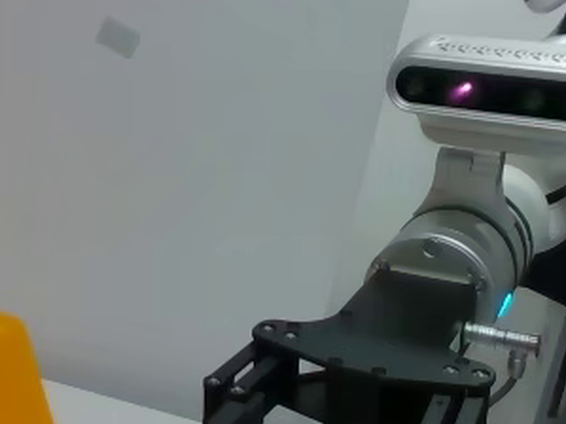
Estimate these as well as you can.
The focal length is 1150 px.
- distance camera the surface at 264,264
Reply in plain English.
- The depth of the surface at 264,264 is 87.3 cm.
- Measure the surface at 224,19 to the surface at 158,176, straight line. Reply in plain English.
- The 3D distance between the surface at 224,19 and the surface at 158,176 comes to 12.7 cm.
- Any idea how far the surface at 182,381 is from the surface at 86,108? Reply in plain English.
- The actual distance between the surface at 182,381 and the surface at 86,108 is close to 22.1 cm.
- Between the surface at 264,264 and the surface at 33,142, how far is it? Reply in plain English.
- As the crow flies, the surface at 33,142 to the surface at 264,264 is 19.7 cm.
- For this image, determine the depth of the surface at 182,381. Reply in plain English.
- The surface at 182,381 is at a depth of 88.3 cm.
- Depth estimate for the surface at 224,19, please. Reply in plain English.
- The photo places the surface at 224,19 at a depth of 84.9 cm.
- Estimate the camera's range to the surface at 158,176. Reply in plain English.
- The surface at 158,176 has a depth from the camera of 86.3 cm.
